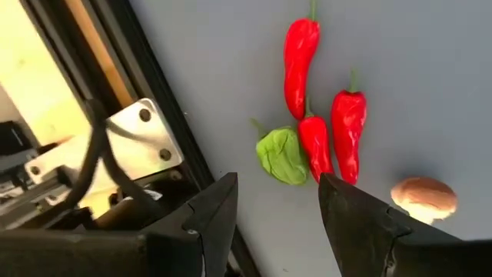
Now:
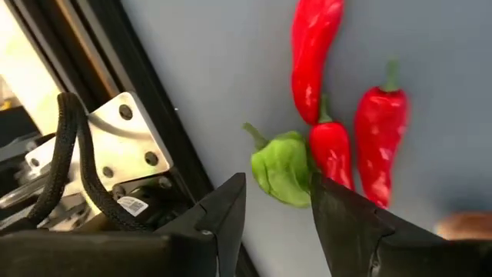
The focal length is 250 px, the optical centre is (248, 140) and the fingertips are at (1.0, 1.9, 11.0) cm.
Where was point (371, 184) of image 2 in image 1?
[345, 161]
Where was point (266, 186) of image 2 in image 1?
[268, 168]
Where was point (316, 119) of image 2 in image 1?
[302, 115]
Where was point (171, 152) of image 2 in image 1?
[182, 149]
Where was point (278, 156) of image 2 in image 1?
[276, 142]
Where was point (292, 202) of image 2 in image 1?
[289, 182]
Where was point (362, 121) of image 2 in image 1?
[336, 115]
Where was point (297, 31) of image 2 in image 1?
[288, 51]
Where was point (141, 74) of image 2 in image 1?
[156, 81]
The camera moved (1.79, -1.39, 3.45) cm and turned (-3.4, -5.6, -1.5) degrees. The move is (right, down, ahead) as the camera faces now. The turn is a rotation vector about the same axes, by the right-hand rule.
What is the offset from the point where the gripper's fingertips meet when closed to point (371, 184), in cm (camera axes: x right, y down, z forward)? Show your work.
In image 1: (345, 161)
Lens distortion: small
Corrected for the turn = (345, 161) rotated by (3.4, 5.6, 1.5) degrees = (373, 150)
Shift in y = 150 - 184 = -34 px
Pixels from centre = 150 - 140 = 10 px
Depth = (focal length * move down - pixels from centre * move ahead) / shift = (250 * (-1.39) - 10 * 3.45) / (-34) = (-347.5 - 34.5) / (-34) = -382 / (-34) = 11.2 cm
Right of the camera = (x - centre x) * depth / focal length = (371 - 248) * 11.2 / 250 = 5.5 cm
Down from the camera = (y - centre y) * depth / focal length = (184 - 140) * 11.2 / 250 = 2.0 cm
From the fingertips = (right, down, depth) - fingertips = (5.5, 2.0, 11.2) - (1.0, 1.9, 11.0) = (4.5, 0.1, 0.2) cm
Would closing now pinch that exact spot? maybe
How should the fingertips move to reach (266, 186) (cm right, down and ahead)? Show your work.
In image 1: (268, 168)
Lens distortion: small
Corrected for the turn = (268, 168) rotated by (3.4, 5.6, 1.5) degrees = (292, 154)
Shift in y = 154 - 186 = -32 px
Pixels from centre = 154 - 140 = 14 px
Depth = (focal length * move down - pixels from centre * move ahead) / shift = (250 * (-1.39) - 14 * 3.45) / (-32) = (-347.5 - 48.3) / (-32) = -395.8 / (-32) = 12.4 cm
Right of the camera = (x - centre x) * depth / focal length = (266 - 248) * 12.4 / 250 = 0.9 cm
Down from the camera = (y - centre y) * depth / focal length = (186 - 140) * 12.4 / 250 = 2.3 cm
From the fingertips = (right, down, depth) - fingertips = (0.9, 2.3, 12.4) - (1.0, 1.9, 11.0) = (-0.1, 0.4, 1.4) cm
Would closing now pinch that exact spot? maybe
